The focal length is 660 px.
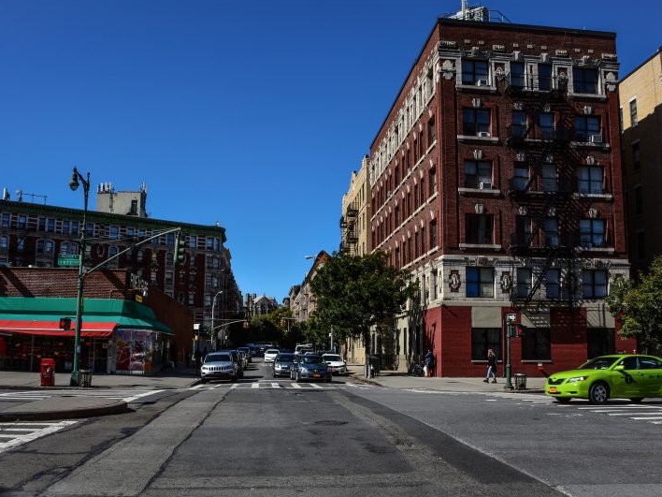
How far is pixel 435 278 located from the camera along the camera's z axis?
138ft

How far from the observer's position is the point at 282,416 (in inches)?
629

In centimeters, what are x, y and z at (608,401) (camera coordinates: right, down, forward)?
(862, 474, 2062)

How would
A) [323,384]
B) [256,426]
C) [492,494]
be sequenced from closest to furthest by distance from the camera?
[492,494] < [256,426] < [323,384]

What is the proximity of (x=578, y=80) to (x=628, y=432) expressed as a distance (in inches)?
1357

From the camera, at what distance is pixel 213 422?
48.1ft

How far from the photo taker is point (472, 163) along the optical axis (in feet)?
136

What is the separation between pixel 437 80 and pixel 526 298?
14.6 m

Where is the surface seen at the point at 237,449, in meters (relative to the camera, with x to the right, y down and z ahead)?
(-1.56, 3.34, 10.97)

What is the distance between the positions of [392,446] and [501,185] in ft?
106

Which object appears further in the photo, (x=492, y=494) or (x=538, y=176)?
(x=538, y=176)

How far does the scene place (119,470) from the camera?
9.05m

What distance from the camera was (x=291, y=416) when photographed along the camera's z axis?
16.2 m

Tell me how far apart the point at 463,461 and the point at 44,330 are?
31400mm

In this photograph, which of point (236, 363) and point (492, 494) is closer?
point (492, 494)

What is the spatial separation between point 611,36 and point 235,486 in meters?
43.2

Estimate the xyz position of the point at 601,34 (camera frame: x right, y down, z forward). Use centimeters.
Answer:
(1747, -1382, 4303)

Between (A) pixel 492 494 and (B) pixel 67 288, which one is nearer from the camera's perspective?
(A) pixel 492 494

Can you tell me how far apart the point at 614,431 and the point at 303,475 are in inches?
301

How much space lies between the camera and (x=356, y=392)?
26021 mm

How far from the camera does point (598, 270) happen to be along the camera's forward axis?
41508 millimetres

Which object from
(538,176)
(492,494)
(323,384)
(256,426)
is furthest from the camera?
(538,176)

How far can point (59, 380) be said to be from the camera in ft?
104
